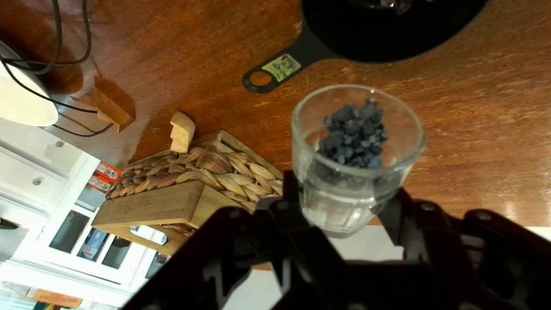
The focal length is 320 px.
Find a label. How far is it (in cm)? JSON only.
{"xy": [284, 65], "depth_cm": 21.0}
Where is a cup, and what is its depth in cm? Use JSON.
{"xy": [347, 193], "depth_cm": 13.0}
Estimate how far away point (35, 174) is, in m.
1.367
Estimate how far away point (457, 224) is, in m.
0.122
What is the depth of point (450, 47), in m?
0.210
